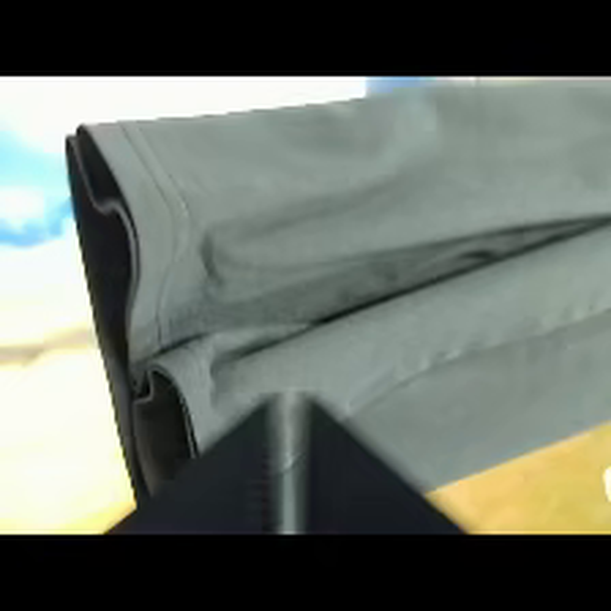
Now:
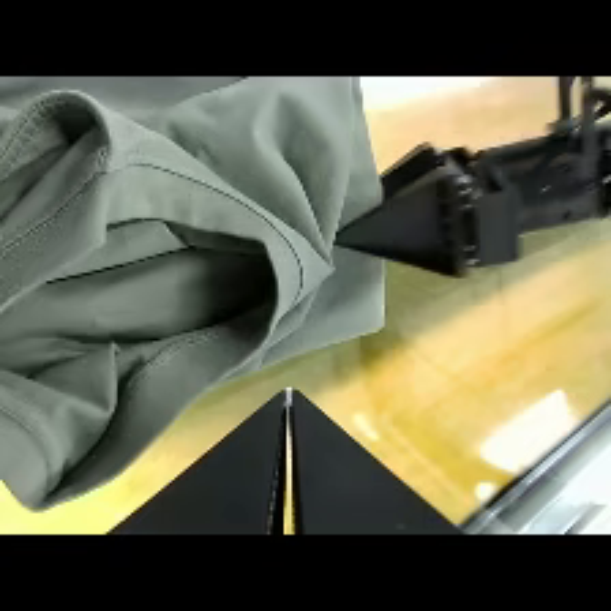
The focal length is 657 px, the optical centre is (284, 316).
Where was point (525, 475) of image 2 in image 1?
out of view
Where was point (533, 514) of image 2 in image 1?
out of view
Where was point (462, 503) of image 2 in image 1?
out of view
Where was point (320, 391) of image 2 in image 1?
[588, 507]
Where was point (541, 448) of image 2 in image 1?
out of view
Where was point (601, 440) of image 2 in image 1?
out of view
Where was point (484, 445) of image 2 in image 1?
out of view
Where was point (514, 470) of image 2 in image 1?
out of view
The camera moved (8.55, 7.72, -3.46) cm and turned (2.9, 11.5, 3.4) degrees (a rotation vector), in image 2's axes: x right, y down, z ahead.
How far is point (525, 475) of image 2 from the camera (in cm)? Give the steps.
Match in image 1: out of view, so can't triangulate
Estimated depth ≈ 64.0 cm
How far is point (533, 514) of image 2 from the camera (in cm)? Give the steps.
Match in image 1: out of view, so can't triangulate
Estimated depth ≈ 63.0 cm
